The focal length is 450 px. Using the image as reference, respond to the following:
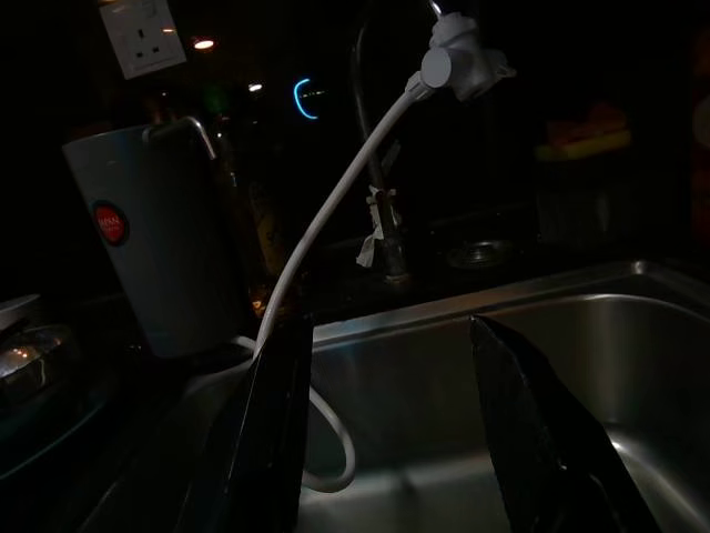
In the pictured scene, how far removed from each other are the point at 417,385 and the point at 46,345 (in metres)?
0.35

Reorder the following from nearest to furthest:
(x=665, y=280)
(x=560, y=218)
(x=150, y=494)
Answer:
1. (x=150, y=494)
2. (x=665, y=280)
3. (x=560, y=218)

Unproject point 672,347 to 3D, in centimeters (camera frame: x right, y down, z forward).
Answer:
(28.3, 7.8, 39.7)

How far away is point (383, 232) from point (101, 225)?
282 millimetres

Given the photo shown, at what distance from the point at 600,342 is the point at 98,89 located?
632 millimetres

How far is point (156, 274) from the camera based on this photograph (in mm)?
446

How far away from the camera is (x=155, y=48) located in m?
0.52

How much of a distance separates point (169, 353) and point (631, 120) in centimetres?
54.8

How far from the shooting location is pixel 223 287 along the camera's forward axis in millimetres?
486

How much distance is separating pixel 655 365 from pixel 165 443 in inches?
18.06

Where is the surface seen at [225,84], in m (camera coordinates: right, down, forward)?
(-0.153, -0.207, 0.531)

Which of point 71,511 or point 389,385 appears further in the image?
point 389,385

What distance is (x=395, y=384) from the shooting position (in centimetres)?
48.2

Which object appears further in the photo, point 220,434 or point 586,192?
point 586,192

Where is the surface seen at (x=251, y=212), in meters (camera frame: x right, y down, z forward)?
(-0.115, -0.052, 0.497)

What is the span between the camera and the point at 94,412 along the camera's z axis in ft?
1.17

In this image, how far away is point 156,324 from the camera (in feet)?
1.52

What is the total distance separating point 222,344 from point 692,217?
20.11 inches

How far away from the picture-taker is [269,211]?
513 millimetres

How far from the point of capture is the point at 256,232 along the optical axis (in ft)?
1.65

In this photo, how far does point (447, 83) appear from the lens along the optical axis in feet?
1.09

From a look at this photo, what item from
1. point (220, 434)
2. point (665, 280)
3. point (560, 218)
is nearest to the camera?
point (220, 434)

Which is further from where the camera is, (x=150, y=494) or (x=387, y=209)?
(x=387, y=209)
